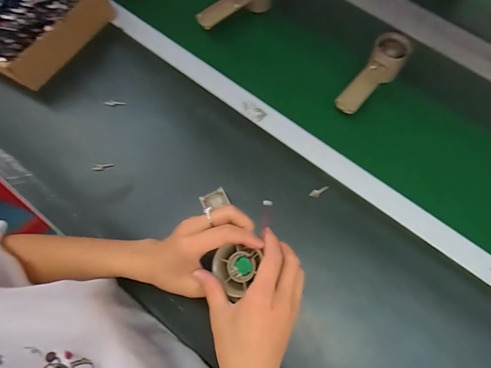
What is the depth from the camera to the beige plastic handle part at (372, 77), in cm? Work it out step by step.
Edges: (402, 34), (347, 114)
True span across the view ≈ 15.7 cm
Apparent span = √((402 − 347)² + (114 − 34)²) = 97 px
Focal length ≈ 280 px
Distance from the camera = focal length × true span ÷ apparent span = 280 × 15.7 ÷ 97 = 45.3 cm
